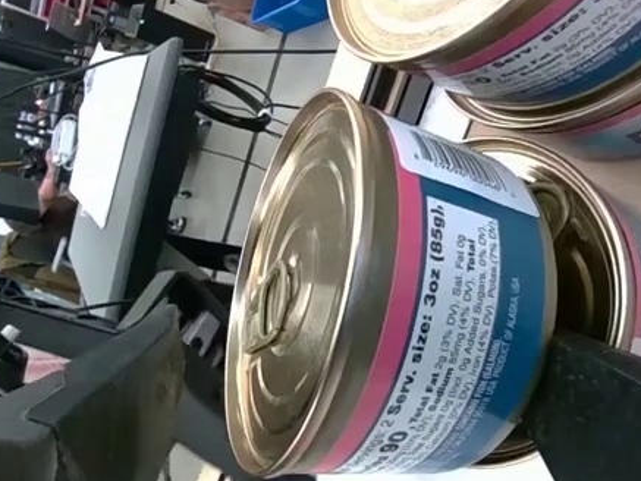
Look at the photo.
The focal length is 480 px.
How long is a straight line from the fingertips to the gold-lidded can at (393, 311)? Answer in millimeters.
roughly 30 mm
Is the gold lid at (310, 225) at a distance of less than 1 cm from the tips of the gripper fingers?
nope
